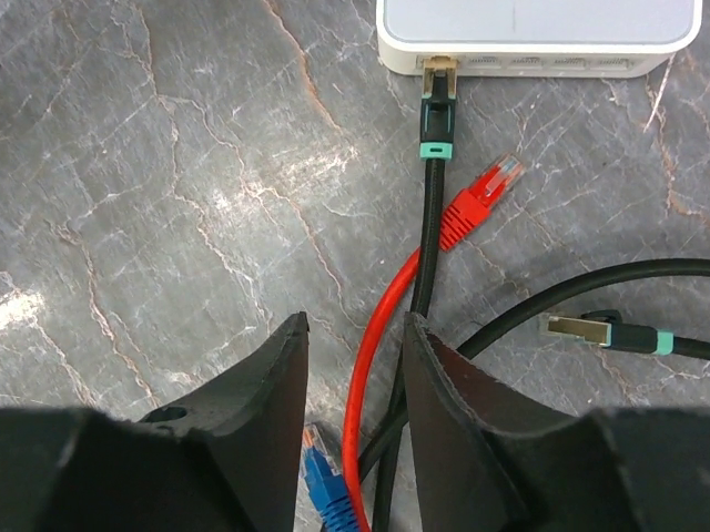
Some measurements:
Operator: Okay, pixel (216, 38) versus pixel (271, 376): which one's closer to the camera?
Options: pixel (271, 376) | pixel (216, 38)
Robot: pixel (271, 376)
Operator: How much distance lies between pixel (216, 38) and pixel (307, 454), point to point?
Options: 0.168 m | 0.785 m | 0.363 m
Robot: 0.168 m
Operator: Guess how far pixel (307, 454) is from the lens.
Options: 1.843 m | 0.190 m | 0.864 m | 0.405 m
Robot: 0.190 m
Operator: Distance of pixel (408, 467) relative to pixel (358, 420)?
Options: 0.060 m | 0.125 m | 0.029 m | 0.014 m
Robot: 0.029 m
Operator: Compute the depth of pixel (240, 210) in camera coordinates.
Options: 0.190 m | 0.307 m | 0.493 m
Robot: 0.190 m
